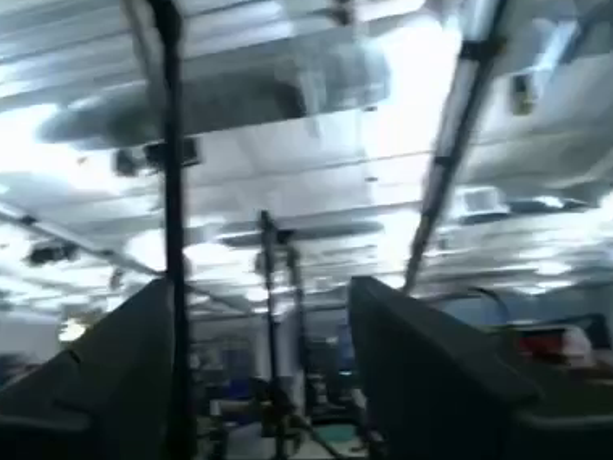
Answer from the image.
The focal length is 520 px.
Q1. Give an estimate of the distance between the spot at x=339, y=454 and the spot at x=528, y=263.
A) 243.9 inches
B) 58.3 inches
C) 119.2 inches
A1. C

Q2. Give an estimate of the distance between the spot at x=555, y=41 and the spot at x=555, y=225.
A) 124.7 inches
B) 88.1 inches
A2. B

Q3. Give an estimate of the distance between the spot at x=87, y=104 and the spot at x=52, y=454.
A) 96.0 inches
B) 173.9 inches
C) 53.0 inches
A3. A

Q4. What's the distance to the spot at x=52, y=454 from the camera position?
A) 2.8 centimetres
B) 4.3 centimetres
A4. B

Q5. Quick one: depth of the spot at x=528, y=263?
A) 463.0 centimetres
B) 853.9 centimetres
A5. A

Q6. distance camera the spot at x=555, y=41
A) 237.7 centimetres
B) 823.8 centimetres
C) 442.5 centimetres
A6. A

